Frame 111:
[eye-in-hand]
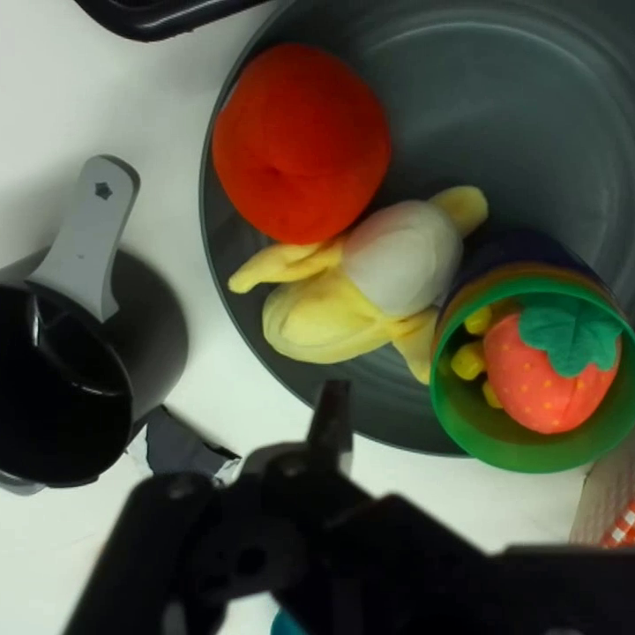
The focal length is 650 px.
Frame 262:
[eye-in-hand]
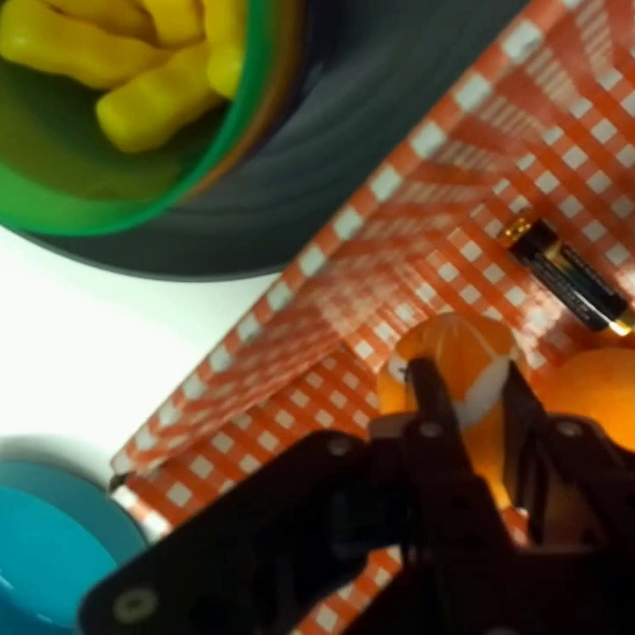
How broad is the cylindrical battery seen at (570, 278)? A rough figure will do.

I'd estimate 14 mm.

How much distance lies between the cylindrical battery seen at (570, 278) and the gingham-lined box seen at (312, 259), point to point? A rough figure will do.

110 mm or so.

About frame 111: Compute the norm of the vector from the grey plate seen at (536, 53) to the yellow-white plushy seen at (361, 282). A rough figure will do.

I'd say 133 mm.

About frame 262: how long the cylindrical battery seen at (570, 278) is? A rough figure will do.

About 50 mm, I think.

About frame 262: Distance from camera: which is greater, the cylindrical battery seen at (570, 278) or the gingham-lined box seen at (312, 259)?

the cylindrical battery

